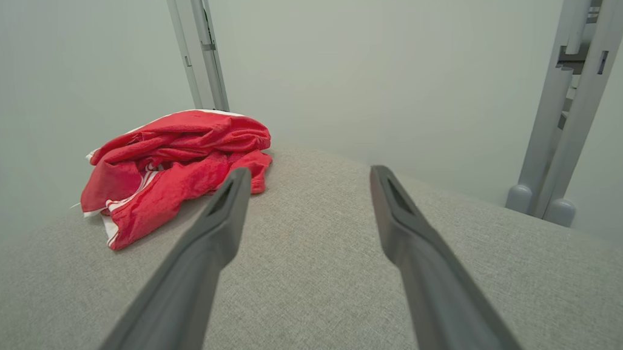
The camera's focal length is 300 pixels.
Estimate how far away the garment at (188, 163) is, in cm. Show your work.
True size ≈ 27.1 cm
Edges: (81, 207), (268, 131)
Size in the image = √((268 - 81)² + (207 - 131)²) = 202 px
Distance = focal length × true size / size in the image = 300 × 27.1 / 202 = 40.2 cm
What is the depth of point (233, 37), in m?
1.02
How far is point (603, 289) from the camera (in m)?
0.23
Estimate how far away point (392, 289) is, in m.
0.25
